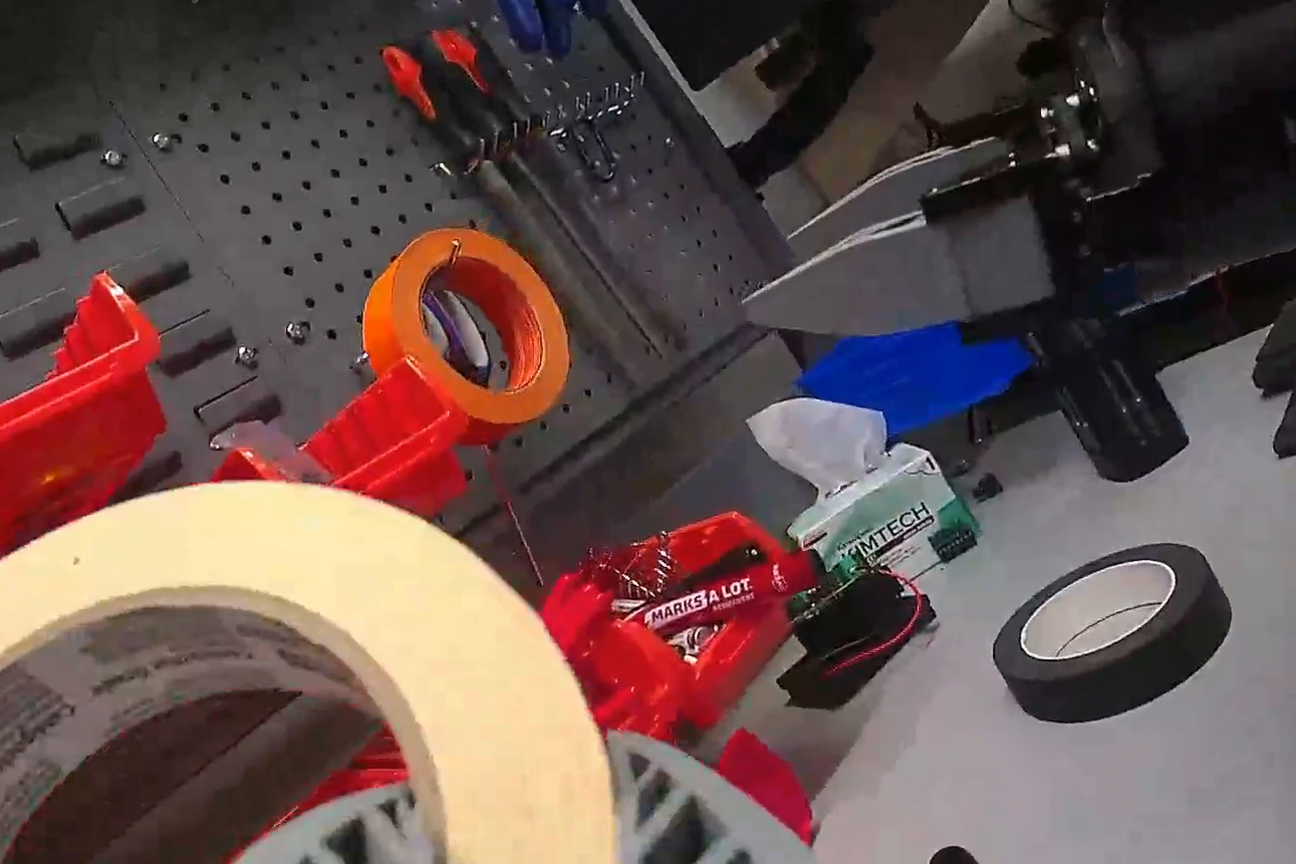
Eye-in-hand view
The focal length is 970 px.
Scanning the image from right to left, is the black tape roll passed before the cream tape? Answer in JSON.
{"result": "yes"}
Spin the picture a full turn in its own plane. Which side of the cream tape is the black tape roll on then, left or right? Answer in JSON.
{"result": "right"}
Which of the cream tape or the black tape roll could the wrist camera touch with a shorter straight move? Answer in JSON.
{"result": "the cream tape"}
